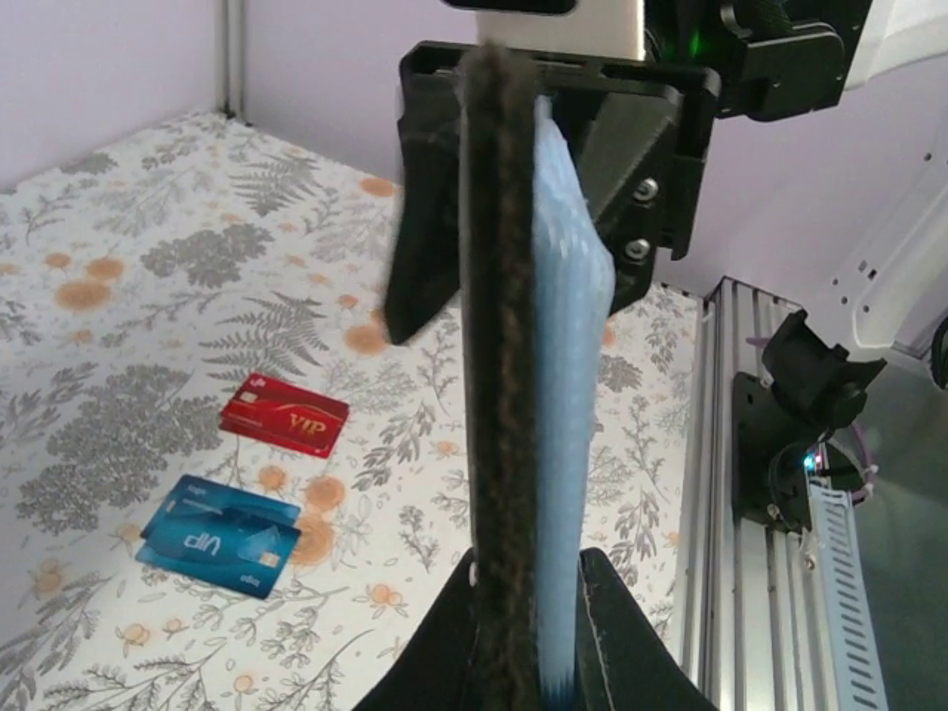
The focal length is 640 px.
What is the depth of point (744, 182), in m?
0.797
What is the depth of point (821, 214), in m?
0.801
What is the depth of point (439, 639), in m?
0.065
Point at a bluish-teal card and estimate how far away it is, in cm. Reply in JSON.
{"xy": [199, 496], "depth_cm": 43.5}
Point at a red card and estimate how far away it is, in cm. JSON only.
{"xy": [283, 414], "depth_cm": 50.6}
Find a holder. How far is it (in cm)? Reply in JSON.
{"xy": [517, 371], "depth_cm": 5.5}
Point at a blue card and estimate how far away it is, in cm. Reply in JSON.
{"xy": [228, 548], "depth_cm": 41.4}
